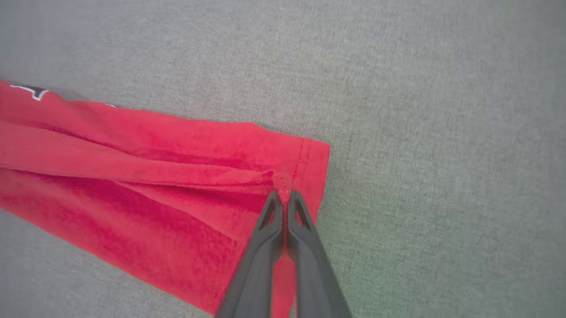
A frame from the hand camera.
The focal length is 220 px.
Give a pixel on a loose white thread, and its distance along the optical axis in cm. I don't see any loose white thread in this image.
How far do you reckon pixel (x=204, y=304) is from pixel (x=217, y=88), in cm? 15.4 centimetres
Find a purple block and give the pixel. The camera can't see the purple block from here.
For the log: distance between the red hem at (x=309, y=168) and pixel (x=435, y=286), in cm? 10.6 centimetres
